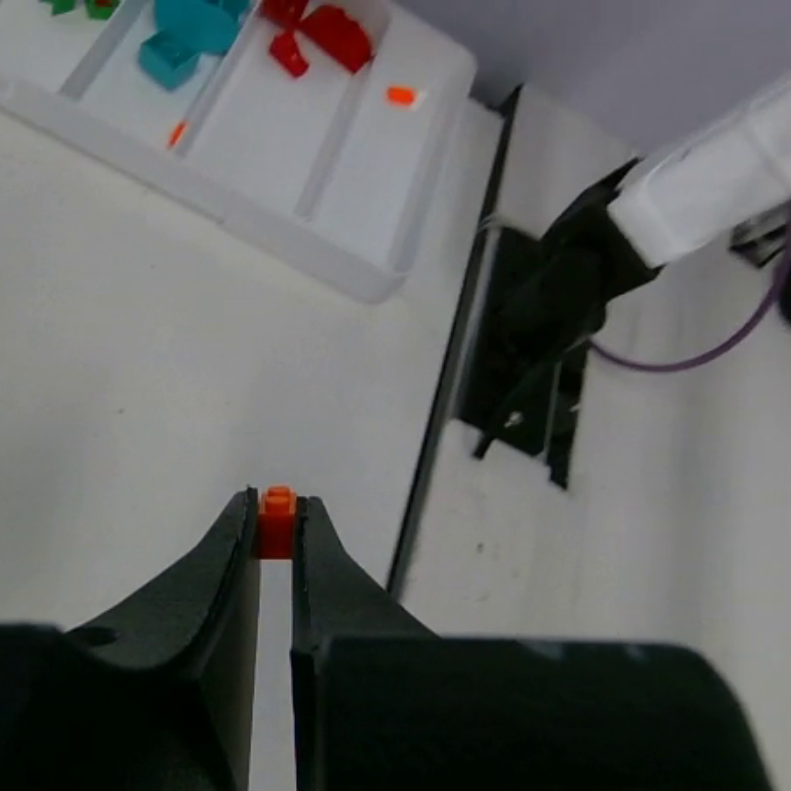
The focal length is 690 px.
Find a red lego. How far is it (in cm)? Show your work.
Position in the image: (283, 48)
Opposite edges: (275, 36), (308, 68)
Apparent size = sqrt((308 - 275)^2 + (68 - 36)^2) = 46 px
True size ≈ 3.6 cm
Depth = focal length * true size / apparent size = 690 * 3.6 / 46 = 54.0 cm
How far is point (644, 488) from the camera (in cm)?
56.7
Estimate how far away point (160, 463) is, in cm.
41.1
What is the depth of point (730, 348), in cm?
64.8
